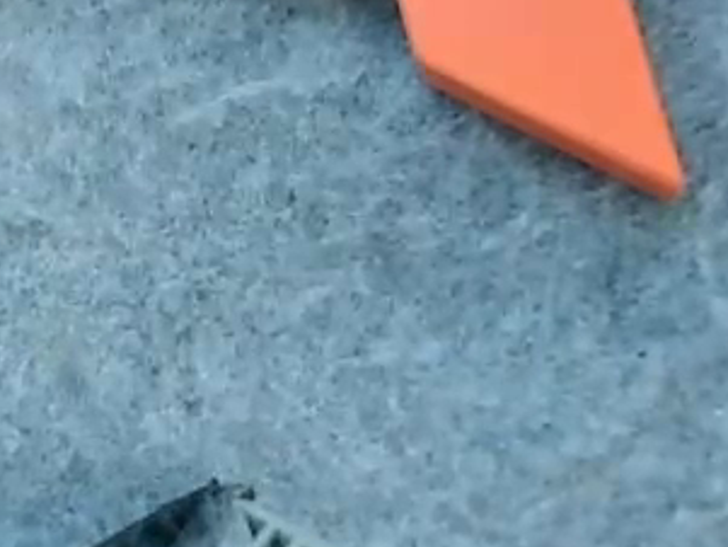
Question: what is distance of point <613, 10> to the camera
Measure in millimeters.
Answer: around 130 mm

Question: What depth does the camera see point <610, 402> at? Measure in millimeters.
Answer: around 131 mm

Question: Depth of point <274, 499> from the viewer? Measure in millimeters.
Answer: around 138 mm

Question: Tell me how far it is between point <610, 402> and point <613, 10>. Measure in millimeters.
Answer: around 45 mm

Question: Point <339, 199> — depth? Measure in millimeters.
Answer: around 142 mm

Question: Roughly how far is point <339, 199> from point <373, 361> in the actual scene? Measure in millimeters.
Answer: around 21 mm

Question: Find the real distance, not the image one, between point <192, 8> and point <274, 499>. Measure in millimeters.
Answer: around 67 mm

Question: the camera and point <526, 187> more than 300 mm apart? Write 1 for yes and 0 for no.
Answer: 0

